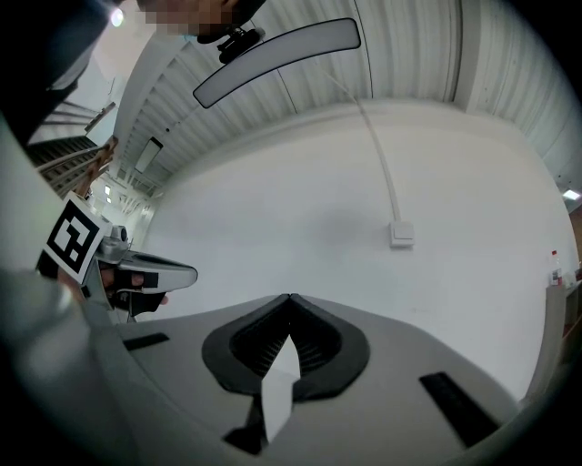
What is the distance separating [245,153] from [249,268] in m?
1.004

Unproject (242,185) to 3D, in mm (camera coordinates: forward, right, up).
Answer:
(922, -339, 303)

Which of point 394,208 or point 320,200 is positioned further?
point 320,200

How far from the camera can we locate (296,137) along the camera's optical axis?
0.913 metres

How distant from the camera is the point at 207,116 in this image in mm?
1185

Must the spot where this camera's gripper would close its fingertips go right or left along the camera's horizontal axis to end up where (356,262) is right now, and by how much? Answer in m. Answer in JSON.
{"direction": "right", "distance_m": 0.249}

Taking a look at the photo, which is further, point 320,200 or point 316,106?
point 316,106

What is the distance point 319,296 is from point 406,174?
65.7 centimetres

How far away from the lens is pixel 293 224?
2.086ft

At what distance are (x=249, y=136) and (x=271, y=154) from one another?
57.7 cm

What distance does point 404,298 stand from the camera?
35.7 cm

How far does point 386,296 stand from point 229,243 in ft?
2.579

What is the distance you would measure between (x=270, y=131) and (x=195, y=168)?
1218mm

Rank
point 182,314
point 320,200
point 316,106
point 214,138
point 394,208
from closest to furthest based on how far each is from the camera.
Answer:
point 394,208
point 320,200
point 182,314
point 316,106
point 214,138

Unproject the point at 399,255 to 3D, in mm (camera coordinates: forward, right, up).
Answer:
(415, 390, -97)

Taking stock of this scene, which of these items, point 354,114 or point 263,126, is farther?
point 263,126

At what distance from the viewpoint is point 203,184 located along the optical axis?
4.038ft

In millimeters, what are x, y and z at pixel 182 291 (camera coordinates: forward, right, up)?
(796, -781, -459)

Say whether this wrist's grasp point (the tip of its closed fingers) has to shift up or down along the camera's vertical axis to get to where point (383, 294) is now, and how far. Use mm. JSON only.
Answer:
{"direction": "down", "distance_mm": 172}

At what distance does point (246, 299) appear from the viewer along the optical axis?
584 millimetres

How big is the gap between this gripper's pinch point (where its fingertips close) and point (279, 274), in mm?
486

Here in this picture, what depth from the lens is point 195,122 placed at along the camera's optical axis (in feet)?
4.040

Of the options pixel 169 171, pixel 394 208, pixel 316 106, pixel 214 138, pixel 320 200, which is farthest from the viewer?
pixel 169 171

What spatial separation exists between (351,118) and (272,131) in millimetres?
684

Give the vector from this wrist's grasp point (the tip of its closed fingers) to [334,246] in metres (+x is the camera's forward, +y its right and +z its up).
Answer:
(0.418, 0.178, -0.018)

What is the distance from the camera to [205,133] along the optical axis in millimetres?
1396

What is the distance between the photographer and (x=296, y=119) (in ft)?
3.427
